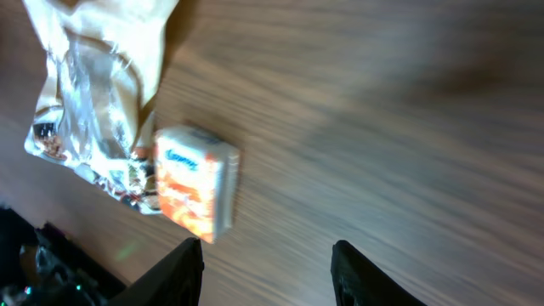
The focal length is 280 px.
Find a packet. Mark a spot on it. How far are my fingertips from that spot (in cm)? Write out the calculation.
Where the fingertips would meet: at (268, 253), depth ≈ 9.5 cm
Packet: at (195, 158), depth ≈ 16.8 cm
Ahead = object depth - fingertip depth = 16.8 - 9.5 = 7.3 cm
Right of the fingertips ≈ -4.5 cm
Down from the fingertips ≈ -3.1 cm
Distance = √(ahead² + right² + down²) = √(7.3² + (-4.5)² + (-3.1)²) = 9.1 cm
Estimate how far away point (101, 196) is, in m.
0.320
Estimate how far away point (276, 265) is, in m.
0.211
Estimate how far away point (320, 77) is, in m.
0.137
